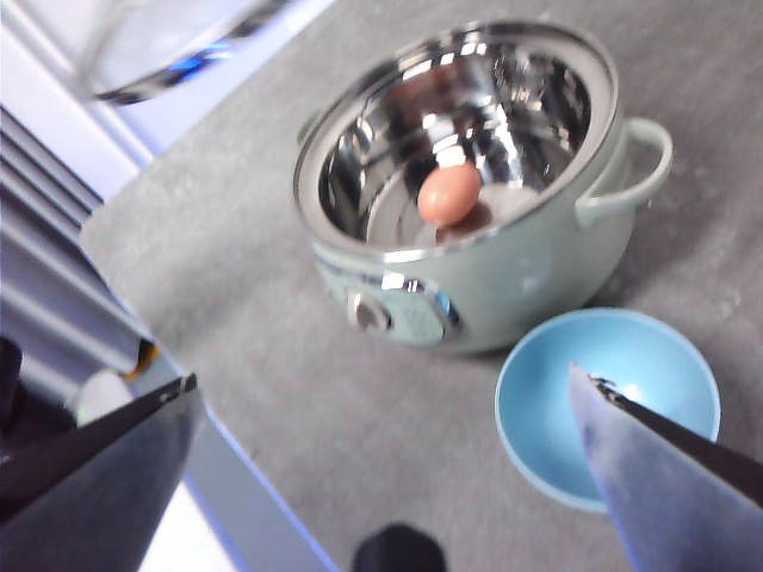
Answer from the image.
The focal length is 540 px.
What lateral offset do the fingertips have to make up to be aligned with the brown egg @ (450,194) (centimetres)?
4.7 centimetres right
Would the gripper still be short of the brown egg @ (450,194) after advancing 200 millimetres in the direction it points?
yep
